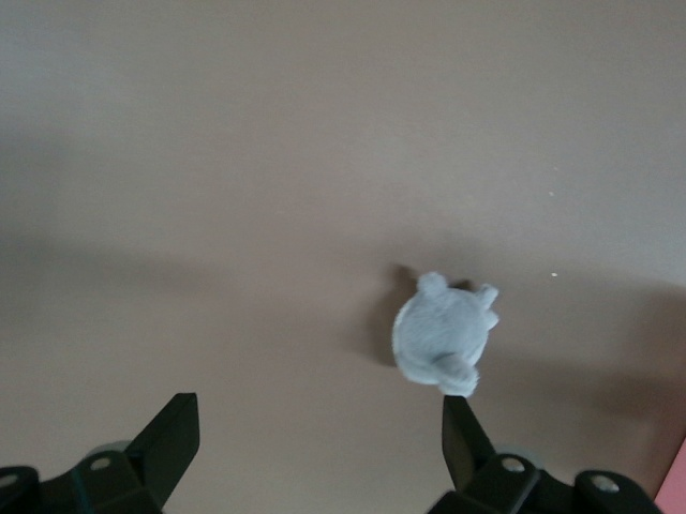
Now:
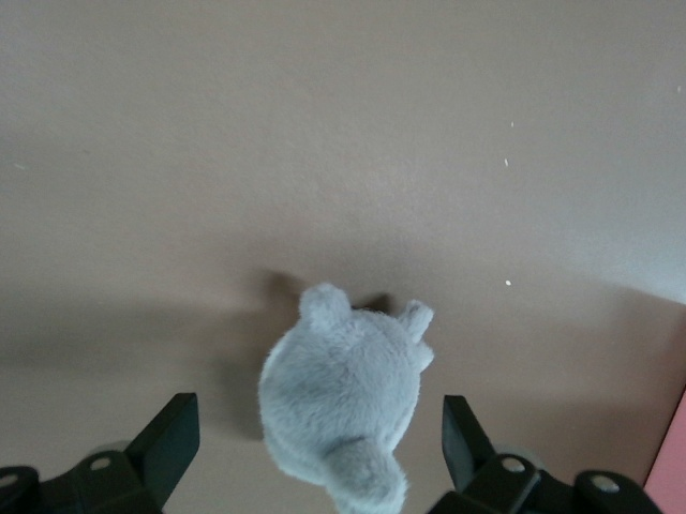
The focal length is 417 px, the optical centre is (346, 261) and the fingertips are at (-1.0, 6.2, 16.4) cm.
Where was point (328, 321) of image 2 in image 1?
[434, 293]
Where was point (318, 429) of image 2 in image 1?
[430, 348]
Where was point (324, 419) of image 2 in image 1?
[433, 343]
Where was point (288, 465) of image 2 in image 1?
[412, 371]
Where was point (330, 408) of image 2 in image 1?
[436, 338]
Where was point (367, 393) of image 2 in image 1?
[456, 331]
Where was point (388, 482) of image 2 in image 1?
[468, 372]
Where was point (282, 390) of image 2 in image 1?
[408, 329]
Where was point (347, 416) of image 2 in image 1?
[445, 342]
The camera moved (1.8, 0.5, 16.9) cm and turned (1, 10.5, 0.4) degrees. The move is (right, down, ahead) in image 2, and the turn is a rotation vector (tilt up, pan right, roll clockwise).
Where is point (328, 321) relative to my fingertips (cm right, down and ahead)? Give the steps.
Same point in image 1: (434, 293)
Lens distortion: small
Without the rotation = (434, 293) rotated by (-1, -10.5, -0.4) degrees = (357, 299)
Parallax in x = 357 - 328 = 29 px
Pixels from centre = 357 - 346 = 11 px
Depth = (focal length * move right - pixels from centre * move ahead) / parallax = (417 * 1.8 - 11 * 16.9) / 29 = (750.6 - 185.9) / 29 = 564.7 / 29 = 19.5 cm
Right of the camera = (x - centre x) * depth / focal length = (328 - 346) * 19.5 / 417 = -0.8 cm
Down from the camera = (y - centre y) * depth / focal length = (321 - 261) * 19.5 / 417 = 2.8 cm
From the fingertips = (right, down, depth) - fingertips = (-0.8, 2.8, 19.5) - (-1.0, 6.2, 16.4) = (0.2, -3.4, 3.1) cm
Would the fingertips close on that exact spot? no
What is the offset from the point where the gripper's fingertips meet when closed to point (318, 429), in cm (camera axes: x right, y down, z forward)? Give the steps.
Same point in image 1: (430, 348)
Lens distortion: small
Without the rotation = (430, 348) rotated by (-1, -10.5, -0.4) degrees = (353, 354)
Parallax in y = 354 - 429 = -75 px
Pixels from centre = 354 - 261 = 93 px
Depth = (focal length * move down - pixels from centre * move ahead) / parallax = (417 * 0.5 - 93 * 16.9) / (-75) = (208.5 - 1571.7) / (-75) = -1363.2 / (-75) = 18.2 cm
Right of the camera = (x - centre x) * depth / focal length = (318 - 346) * 18.2 / 417 = -1.2 cm
Down from the camera = (y - centre y) * depth / focal length = (429 - 261) * 18.2 / 417 = 7.3 cm
From the fingertips = (right, down, depth) - fingertips = (-1.2, 7.3, 18.2) - (-1.0, 6.2, 16.4) = (-0.2, 1.1, 1.8) cm
Would the fingertips close on that exact spot? no
